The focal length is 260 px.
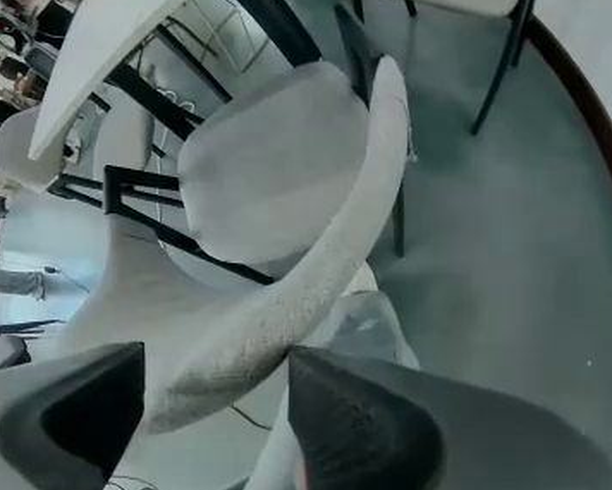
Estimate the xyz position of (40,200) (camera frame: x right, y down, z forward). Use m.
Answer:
(-2.804, -0.458, 1.810)

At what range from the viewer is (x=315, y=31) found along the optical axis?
97.3cm

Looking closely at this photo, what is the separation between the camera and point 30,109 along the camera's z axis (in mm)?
525

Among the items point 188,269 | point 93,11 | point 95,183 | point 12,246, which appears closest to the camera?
point 93,11

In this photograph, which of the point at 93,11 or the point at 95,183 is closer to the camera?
the point at 93,11

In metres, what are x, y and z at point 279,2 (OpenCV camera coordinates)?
(-0.023, -0.750, 0.635)

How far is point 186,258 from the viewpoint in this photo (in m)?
1.040

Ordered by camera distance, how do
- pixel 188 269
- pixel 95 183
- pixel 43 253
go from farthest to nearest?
pixel 43 253 > pixel 188 269 > pixel 95 183

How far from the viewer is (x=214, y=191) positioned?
0.523 m

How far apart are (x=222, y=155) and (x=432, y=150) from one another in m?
0.656

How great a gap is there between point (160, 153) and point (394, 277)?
1.209m

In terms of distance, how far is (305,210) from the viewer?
460 mm

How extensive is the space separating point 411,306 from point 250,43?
133.0cm

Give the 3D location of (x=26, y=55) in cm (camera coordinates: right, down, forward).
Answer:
(-149.1, -111.5, 68.1)

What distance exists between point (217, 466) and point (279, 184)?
1100 mm

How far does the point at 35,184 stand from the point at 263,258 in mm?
811

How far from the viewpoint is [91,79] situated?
0.768ft

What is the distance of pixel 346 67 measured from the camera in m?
0.917

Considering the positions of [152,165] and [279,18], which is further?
[152,165]

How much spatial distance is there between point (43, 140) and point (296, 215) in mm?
496

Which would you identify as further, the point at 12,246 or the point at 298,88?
the point at 12,246

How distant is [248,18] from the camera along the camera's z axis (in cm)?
111.0

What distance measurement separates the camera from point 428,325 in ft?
2.541
